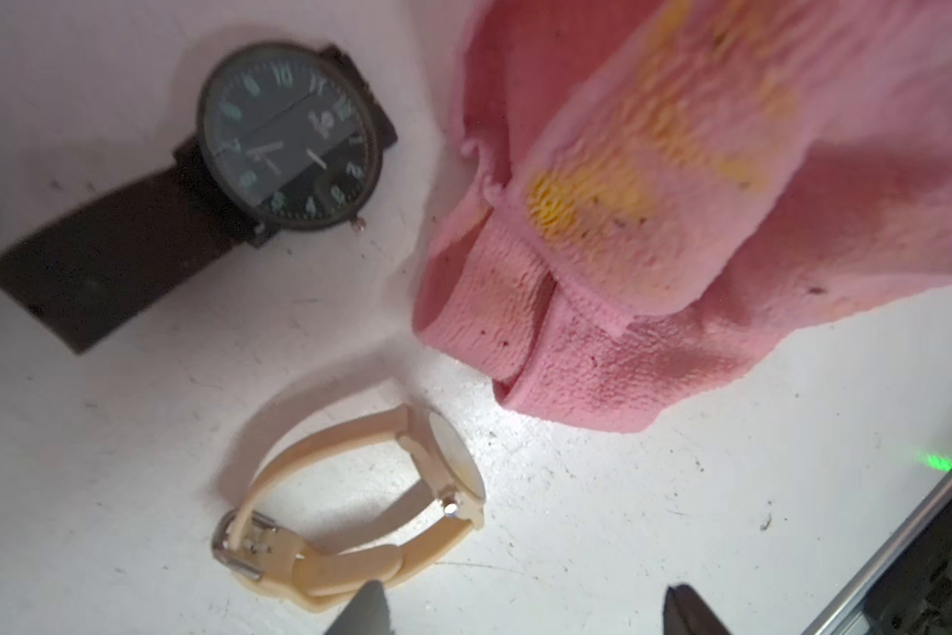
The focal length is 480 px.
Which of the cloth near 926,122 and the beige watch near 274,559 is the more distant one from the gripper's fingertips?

The cloth.

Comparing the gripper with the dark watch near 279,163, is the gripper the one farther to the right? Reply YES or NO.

YES.

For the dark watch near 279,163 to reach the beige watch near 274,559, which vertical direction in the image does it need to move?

Down.

